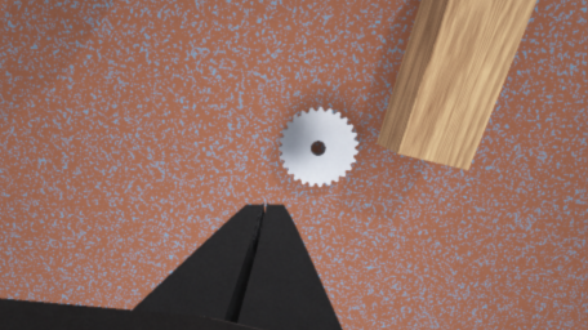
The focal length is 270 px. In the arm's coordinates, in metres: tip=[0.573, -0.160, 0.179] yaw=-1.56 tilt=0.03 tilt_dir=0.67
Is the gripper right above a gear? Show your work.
Gear: pixel (311, 132)
Going straight down, the gripper lands at: (279, 164)
Gap right in the image ~ 0.022 m
Gap up in the image ~ 0.026 m
Image right, in the arm's axes = (cos(yaw), sin(yaw)) = (cos(-1.56), sin(-1.56)) = (0.011, -1.000)
Image up, in the arm's axes = (-sin(yaw), cos(yaw)) = (1.000, 0.011)
Move = gap right * image right + gap up * image up = 0.022 * (0.011, -1.000) + 0.026 * (1.000, 0.011) = (0.026, -0.022) m
Goal = tip + move = (0.573, -0.160) + (0.026, -0.022) = (0.599, -0.182) m
Length of the move = sqrt(0.026**2 + (-0.022)**2) = 0.034 m
Lined up (within 0.02 m)? 0.034 >= 0.02, so no
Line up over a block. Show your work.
Block: pixel (466, 40)
Going straight down, the gripper lands at: (279, 164)
Gap right in the image ~ 0.101 m
Gap up in the image ~ 0.078 m
Image right, in the arm's axes = (cos(yaw), sin(yaw)) = (cos(-1.56), sin(-1.56)) = (0.011, -1.000)
Image up, in the arm's axes = (-sin(yaw), cos(yaw)) = (1.000, 0.011)
Move = gap right * image right + gap up * image up = 0.101 * (0.011, -1.000) + 0.078 * (1.000, 0.011) = (0.079, -0.100) m
Goal = tip + move = (0.573, -0.160) + (0.079, -0.100) = (0.652, -0.260) m
Length of the move = sqrt(0.079**2 + (-0.100)**2) = 0.127 m
Lined up before moving (within 0.02 m)? 0.127 >= 0.02, so no
